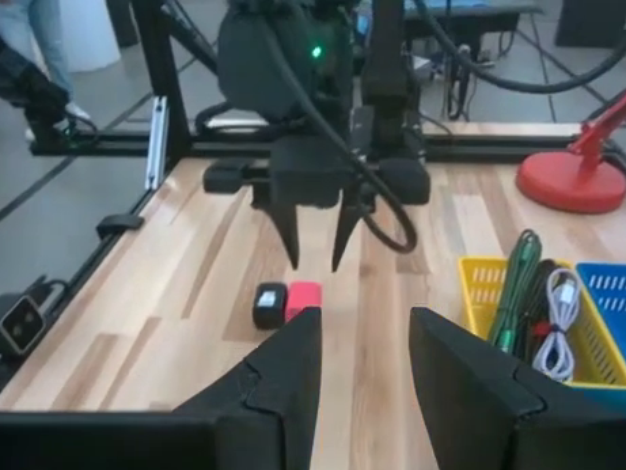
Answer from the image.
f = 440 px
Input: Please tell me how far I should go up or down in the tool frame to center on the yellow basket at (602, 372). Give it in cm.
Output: Down: 16.4 centimetres.
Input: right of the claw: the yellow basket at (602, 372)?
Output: Yes.
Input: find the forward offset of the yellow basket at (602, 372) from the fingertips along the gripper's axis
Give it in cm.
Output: 20.2 centimetres.
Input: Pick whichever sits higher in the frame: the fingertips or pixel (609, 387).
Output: The fingertips.
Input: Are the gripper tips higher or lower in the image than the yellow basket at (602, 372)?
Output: Higher.
